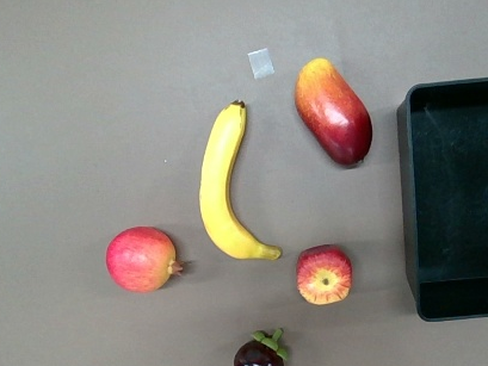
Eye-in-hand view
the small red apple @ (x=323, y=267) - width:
6 centimetres.
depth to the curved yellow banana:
54 centimetres.
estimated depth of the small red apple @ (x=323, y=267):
51 centimetres.
